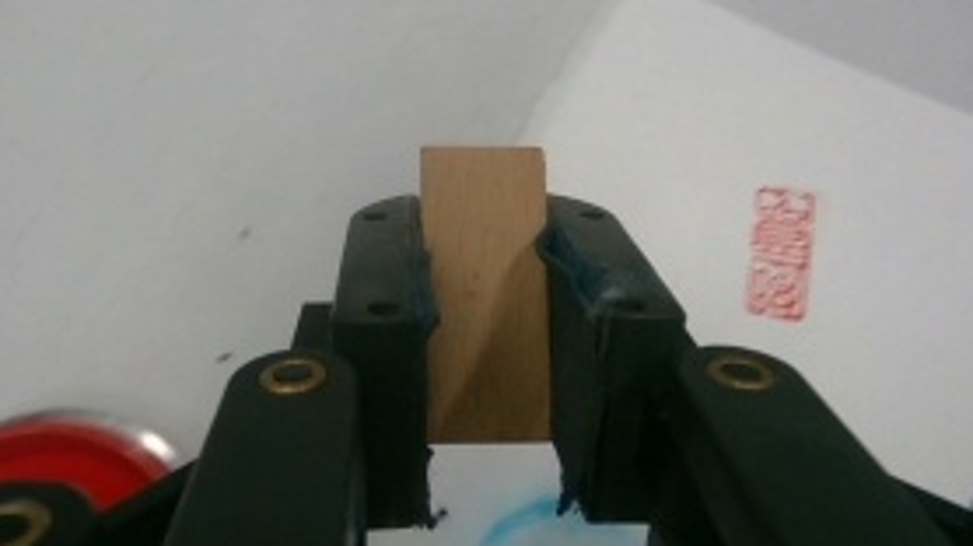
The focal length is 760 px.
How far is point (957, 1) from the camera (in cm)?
19.4
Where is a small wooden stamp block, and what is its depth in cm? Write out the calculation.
Pixel: (484, 243)
Endpoints: (483, 147), (488, 438)
Apparent size = sqrt((488 - 483)^2 + (438 - 147)^2) = 291 px
Real size ≈ 3.7 cm
Distance from the camera = focal length * real size / apparent size = 760 * 3.7 / 291 = 9.7 cm
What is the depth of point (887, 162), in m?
0.183
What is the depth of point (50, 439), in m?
0.161
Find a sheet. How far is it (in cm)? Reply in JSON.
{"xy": [957, 295], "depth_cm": 17.4}
